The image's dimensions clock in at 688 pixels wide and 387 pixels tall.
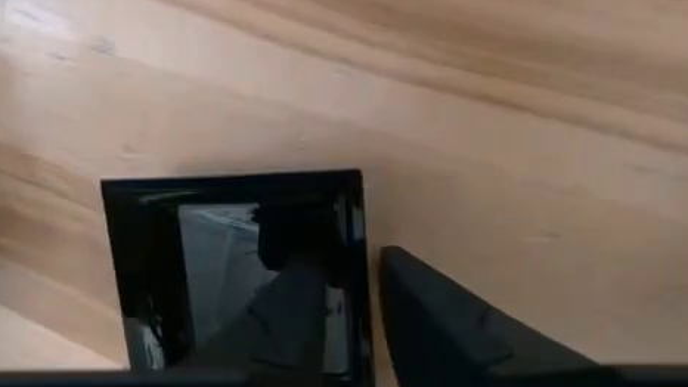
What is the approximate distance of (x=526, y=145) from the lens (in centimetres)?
9.7

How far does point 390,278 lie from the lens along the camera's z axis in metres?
0.09

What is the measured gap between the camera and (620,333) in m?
0.10

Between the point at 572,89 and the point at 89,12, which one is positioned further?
the point at 89,12

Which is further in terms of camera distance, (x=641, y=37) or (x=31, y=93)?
(x=31, y=93)

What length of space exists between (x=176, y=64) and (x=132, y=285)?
0.05 m

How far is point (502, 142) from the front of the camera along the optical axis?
0.320 feet

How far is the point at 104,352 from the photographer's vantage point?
13.6cm

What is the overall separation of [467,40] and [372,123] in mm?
25

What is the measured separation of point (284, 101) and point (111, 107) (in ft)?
0.15

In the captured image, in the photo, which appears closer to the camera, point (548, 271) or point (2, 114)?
point (548, 271)

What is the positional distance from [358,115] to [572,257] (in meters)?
0.05

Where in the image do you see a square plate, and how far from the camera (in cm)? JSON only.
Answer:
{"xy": [238, 271], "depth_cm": 10.3}

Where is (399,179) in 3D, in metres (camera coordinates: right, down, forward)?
(0.012, -0.003, 0.104)

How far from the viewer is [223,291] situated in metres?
0.10

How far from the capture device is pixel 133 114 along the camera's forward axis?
117 millimetres

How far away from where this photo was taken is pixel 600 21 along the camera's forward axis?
0.09 m

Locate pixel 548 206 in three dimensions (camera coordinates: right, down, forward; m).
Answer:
(0.041, 0.002, 0.098)
